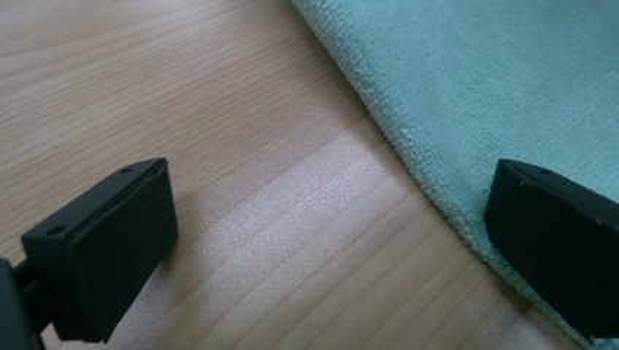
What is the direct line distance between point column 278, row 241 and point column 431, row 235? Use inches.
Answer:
Estimated: 1.8 in.
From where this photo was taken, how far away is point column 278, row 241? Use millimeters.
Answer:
Roughly 95 mm from the viewpoint.
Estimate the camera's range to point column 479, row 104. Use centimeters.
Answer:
That's 10.2 cm.
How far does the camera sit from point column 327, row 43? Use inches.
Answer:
The depth is 4.1 in.
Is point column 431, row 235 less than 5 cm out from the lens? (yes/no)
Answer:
no
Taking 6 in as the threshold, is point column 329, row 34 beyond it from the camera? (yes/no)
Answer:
no
